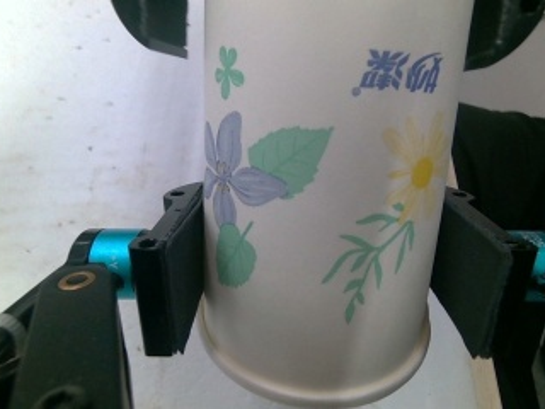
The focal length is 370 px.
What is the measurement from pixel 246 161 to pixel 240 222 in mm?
13

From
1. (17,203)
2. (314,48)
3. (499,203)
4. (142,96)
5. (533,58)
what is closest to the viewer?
(314,48)

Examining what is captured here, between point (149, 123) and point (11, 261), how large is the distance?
0.10 m

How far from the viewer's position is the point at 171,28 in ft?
0.34

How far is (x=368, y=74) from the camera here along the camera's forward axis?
61 mm

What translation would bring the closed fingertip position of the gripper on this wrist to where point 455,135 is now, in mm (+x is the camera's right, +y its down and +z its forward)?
(150, -69, 210)

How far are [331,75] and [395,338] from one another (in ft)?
0.19

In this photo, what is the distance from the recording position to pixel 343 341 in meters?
0.08

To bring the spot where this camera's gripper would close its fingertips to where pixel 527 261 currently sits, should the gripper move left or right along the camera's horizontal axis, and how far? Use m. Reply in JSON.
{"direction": "right", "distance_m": 0.034}

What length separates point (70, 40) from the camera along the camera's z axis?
0.25 meters

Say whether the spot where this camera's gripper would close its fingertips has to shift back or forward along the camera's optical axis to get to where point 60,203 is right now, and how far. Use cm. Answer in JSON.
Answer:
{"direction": "forward", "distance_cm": 9.4}

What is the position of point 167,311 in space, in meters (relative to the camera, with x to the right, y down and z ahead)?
(-0.021, 0.022, 0.076)

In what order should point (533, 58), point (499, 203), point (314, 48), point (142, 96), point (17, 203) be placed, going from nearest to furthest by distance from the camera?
point (314, 48) < point (17, 203) < point (142, 96) < point (499, 203) < point (533, 58)

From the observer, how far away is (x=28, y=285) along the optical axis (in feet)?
0.63

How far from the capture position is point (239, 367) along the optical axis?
85 mm

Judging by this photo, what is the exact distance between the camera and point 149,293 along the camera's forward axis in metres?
0.07

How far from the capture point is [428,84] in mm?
65

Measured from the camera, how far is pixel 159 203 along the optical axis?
20.4cm

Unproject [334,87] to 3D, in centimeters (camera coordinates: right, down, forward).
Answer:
(1.1, -2.0, 6.2)

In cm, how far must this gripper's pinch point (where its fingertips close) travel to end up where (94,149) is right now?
16.3

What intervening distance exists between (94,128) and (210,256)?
17.6cm

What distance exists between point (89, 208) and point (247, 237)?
6.31 inches

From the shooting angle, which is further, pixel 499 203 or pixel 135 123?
pixel 499 203

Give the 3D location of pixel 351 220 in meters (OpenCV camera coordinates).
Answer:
(0.015, 0.003, 0.070)

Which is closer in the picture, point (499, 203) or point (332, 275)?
point (332, 275)
